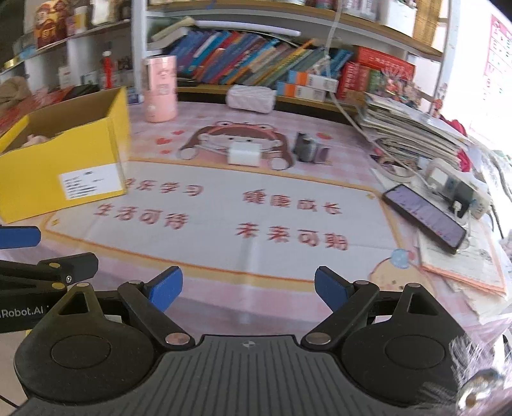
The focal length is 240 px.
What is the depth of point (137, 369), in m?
0.042
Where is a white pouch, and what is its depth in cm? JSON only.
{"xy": [251, 99], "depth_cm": 56.7}
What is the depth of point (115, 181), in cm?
29.0
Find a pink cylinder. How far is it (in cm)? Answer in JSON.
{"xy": [160, 92], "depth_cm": 47.3}
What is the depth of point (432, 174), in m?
0.360
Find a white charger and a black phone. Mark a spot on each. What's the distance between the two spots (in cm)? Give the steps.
White charger: pixel (244, 153), depth ≈ 37.1 cm
Black phone: pixel (425, 214), depth ≈ 30.3 cm
Difference in the image plane ≈ 30.3 cm
Depth difference = 37.1 − 30.3 = 6.8 cm
Distance = √(difference in the image plane² + depth difference²) = √(30.3² + 6.8²) = 31.1 cm
